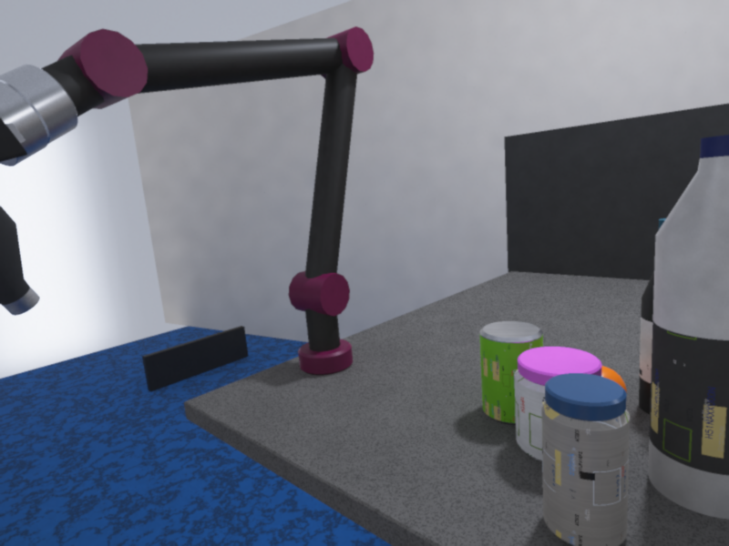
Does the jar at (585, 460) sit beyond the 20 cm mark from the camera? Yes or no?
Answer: yes
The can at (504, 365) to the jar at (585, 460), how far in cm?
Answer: 19.8 cm
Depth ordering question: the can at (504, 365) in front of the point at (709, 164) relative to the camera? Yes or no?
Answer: no
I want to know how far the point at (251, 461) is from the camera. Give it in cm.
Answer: 220.6 cm
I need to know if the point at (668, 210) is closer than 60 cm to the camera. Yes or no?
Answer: no
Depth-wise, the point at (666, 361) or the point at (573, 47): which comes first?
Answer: the point at (666, 361)
